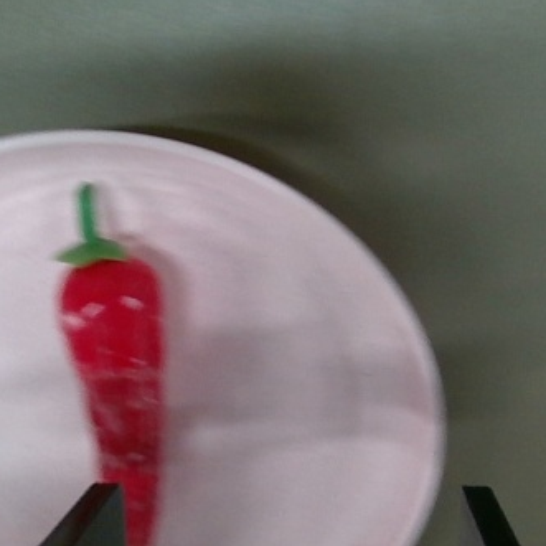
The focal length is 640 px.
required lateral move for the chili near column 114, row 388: left
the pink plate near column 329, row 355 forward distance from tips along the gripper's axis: 0.041 meters
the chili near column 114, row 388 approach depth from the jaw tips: 0.028 meters
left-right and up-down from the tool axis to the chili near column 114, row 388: 0.055 meters to the left, 0.023 meters up
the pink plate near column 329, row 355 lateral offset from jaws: 0.009 meters to the right
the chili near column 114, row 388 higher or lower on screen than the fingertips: higher
